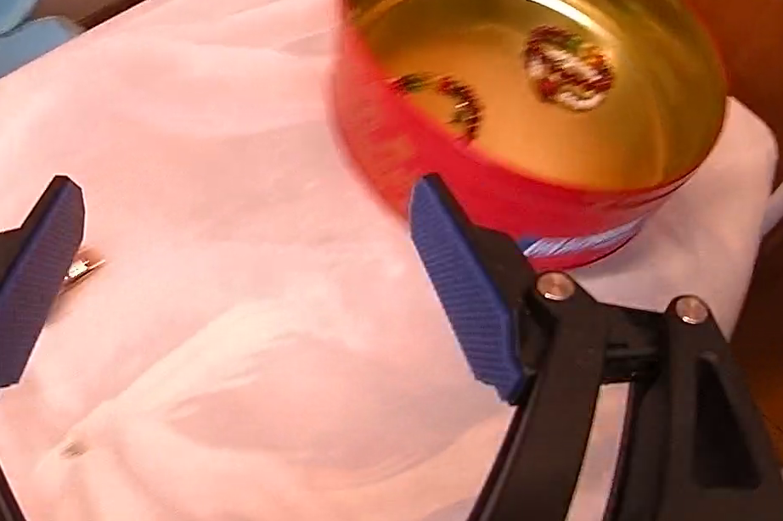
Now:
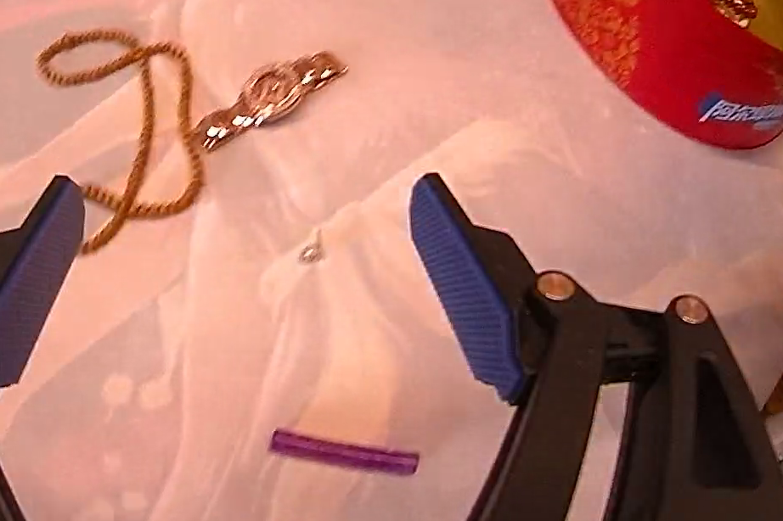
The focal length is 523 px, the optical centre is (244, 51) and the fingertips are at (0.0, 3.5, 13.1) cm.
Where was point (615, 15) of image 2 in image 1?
[396, 165]
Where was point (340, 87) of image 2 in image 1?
[95, 284]
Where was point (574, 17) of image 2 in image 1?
[362, 159]
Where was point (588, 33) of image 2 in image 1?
[377, 177]
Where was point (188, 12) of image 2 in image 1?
out of view
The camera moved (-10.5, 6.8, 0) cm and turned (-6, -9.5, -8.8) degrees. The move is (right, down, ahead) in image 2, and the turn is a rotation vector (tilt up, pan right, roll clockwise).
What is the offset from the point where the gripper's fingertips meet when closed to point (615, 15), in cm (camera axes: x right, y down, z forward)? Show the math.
Match in image 1: (396, 165)
Lens distortion: too large to triangulate
Depth by eye ≈ 24.7 cm
Right of the camera ≈ 21.5 cm
Down from the camera ≈ -2.1 cm
Offset = (right, down, depth) - fingertips = (21.5, -2.1, 24.7) - (0.0, 3.5, 13.1) = (21.5, -5.6, 11.6) cm
Between the fingers? no
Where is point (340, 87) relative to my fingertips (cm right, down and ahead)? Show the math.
Match in image 1: (95, 284)
Lens distortion: too large to triangulate
Depth by eye ≈ 27.8 cm
Right of the camera = (x - centre x) × depth / focal length = (340 - 244) × 27.8 / 523 = 5.1 cm
Down from the camera = (y - centre y) × depth / focal length = (87 - 51) × 27.8 / 523 = 1.9 cm
Offset = (right, down, depth) - fingertips = (5.1, 1.9, 27.8) - (0.0, 3.5, 13.1) = (5.1, -1.6, 14.7) cm
Between the fingers? no
